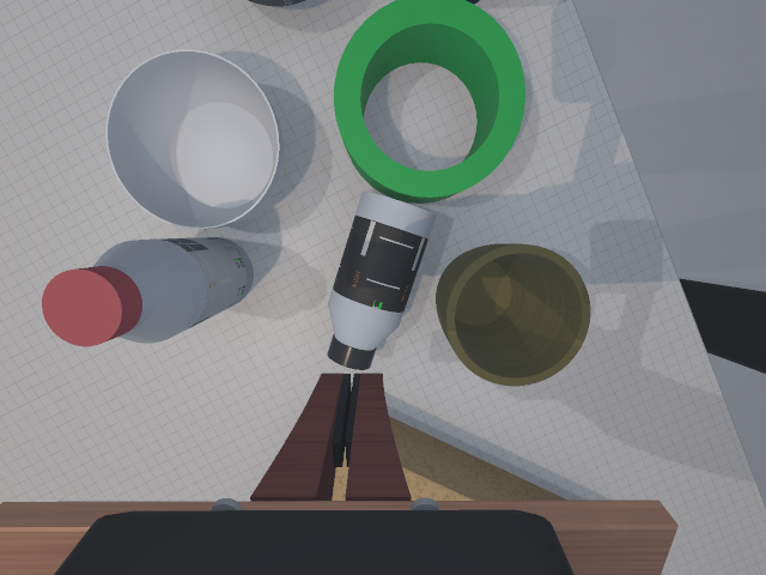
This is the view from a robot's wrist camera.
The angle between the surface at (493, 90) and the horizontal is 89 deg.
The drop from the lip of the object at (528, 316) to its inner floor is 3.1 inches.
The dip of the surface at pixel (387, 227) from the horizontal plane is 8 deg.
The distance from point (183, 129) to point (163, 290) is 5.2 inches.
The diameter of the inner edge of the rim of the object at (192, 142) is 3.6 inches.
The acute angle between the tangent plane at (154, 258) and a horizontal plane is 64 deg.
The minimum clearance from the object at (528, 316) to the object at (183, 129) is 4.4 inches.
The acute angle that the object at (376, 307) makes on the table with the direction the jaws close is 72 deg.
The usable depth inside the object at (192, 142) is 1.6 inches.
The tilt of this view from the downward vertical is 8 deg.
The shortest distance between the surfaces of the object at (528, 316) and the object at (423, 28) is 1.3 inches.
